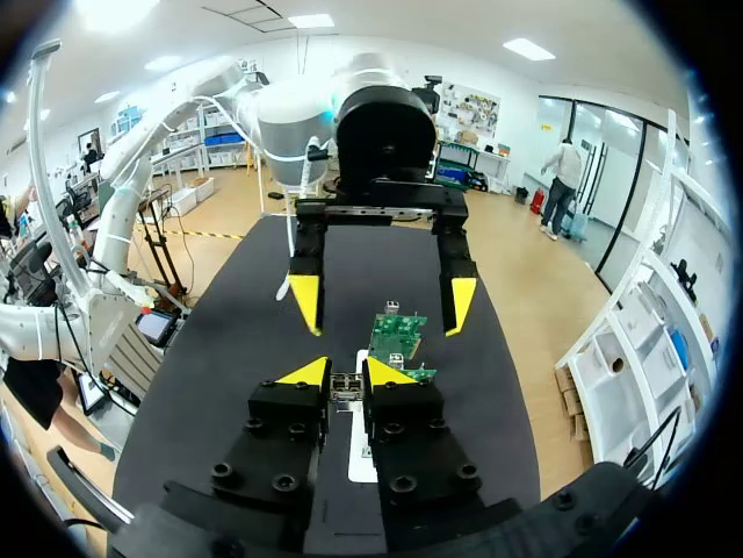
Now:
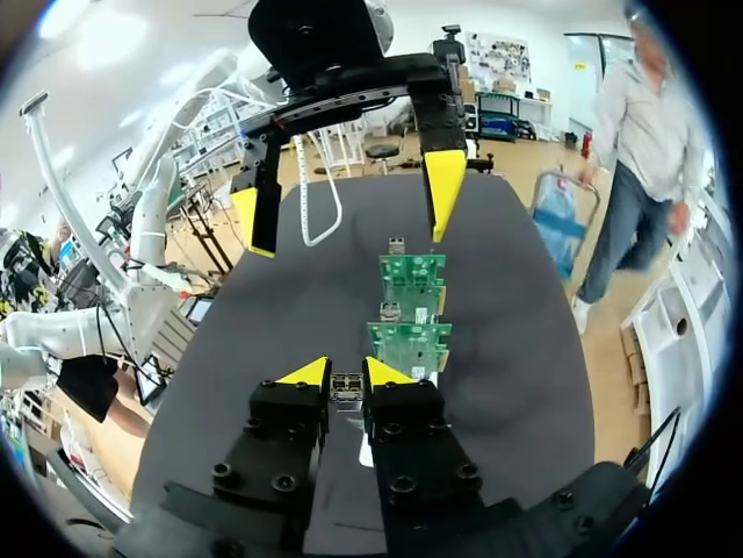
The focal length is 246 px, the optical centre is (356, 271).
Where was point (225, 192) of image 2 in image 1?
[179, 199]
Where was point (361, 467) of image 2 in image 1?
[350, 483]
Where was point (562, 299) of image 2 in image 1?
[505, 347]
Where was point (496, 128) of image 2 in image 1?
[450, 177]
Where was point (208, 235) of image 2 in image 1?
[160, 243]
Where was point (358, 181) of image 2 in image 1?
hidden
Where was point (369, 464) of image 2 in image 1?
[358, 480]
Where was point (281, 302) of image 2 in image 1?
[259, 336]
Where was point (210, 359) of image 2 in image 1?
[187, 386]
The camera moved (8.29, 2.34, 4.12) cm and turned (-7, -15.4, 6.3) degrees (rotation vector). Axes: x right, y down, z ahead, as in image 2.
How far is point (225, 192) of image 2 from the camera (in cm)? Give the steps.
In image 1: (179, 199)
Lens distortion: too large to triangulate
Depth ≈ 271.0 cm
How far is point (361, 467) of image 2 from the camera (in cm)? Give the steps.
In image 1: (350, 483)
Lens distortion: too large to triangulate
Depth ≈ 21.4 cm
